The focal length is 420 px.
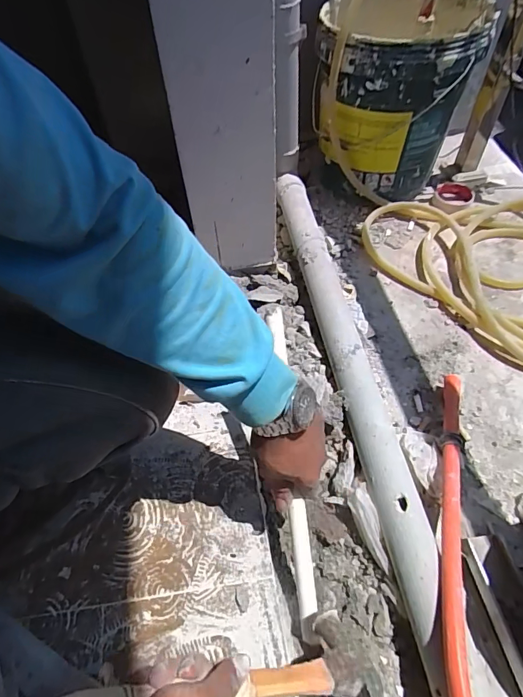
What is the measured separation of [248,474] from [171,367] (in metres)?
0.286

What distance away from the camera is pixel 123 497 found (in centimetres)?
56.0

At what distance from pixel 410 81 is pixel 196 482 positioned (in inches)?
29.69

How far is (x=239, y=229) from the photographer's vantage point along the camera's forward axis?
2.446ft

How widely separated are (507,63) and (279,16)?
0.494m

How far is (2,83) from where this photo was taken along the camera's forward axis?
20.4 cm

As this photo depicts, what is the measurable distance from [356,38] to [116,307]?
69.9cm

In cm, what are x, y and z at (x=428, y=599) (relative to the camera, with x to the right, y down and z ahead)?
(18.2, 27.8, 47.5)

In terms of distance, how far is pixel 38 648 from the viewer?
41.6cm

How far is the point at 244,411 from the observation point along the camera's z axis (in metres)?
0.389

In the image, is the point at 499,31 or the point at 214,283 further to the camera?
the point at 499,31

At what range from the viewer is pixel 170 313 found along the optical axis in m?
0.329

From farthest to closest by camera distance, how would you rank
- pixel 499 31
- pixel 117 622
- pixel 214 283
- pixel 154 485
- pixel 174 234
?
pixel 499 31 > pixel 154 485 > pixel 117 622 > pixel 214 283 > pixel 174 234

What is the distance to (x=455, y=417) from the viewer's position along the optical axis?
655mm

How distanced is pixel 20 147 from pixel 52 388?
0.199 m

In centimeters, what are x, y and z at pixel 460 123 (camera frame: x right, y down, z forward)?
(49.1, -56.3, 110.4)

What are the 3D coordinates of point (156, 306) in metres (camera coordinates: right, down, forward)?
(-0.084, -0.033, 0.325)

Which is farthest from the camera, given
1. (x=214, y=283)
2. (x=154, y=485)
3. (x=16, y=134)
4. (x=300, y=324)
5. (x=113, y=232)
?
(x=300, y=324)

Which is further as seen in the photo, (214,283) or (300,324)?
(300,324)

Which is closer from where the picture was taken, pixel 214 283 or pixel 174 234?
pixel 174 234

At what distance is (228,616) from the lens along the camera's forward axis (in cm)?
48.2

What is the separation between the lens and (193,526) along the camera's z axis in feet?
1.771

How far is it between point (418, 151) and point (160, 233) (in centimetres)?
76.3
